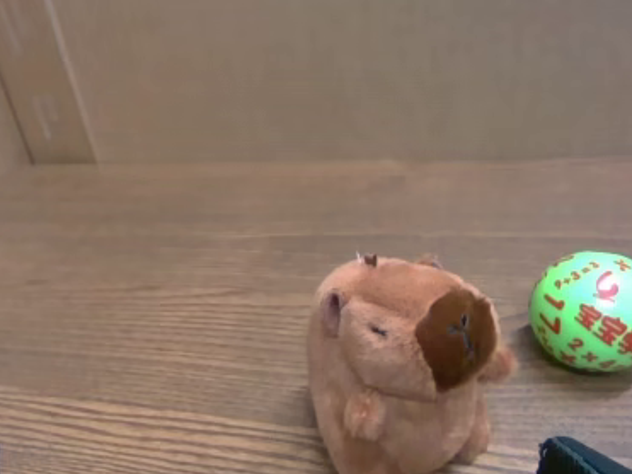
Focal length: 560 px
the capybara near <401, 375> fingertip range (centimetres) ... 13
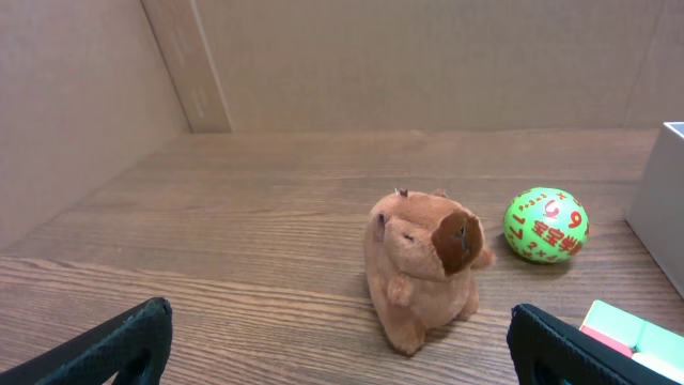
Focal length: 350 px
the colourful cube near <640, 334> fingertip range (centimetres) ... 20
